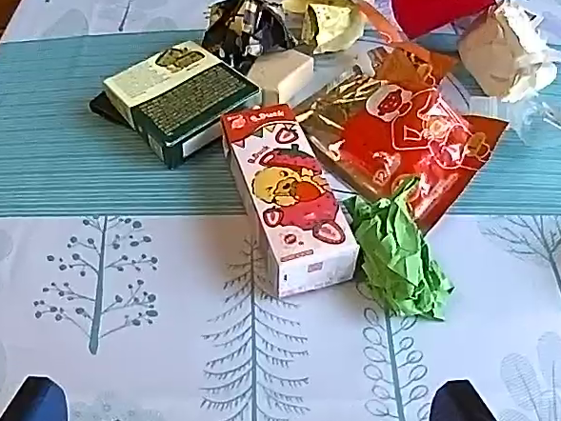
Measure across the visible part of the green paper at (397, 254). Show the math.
Physical size ≈ 8.0 cm
Endpoints: (378, 201), (419, 316)
Size in pixels = sqrt((419 - 378)^2 + (316 - 201)^2) = 122 px
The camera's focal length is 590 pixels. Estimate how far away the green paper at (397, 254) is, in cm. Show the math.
Distance from the camera = focal length * physical size / size in pixels = 590 * 8.0 / 122 = 38.7 cm
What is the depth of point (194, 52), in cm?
51.9
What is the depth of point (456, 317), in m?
0.381
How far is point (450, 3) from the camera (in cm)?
51.4
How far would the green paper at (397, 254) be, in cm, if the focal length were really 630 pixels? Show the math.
Distance from the camera = focal length * physical size / size in pixels = 630 * 8.0 / 122 = 41.3 cm
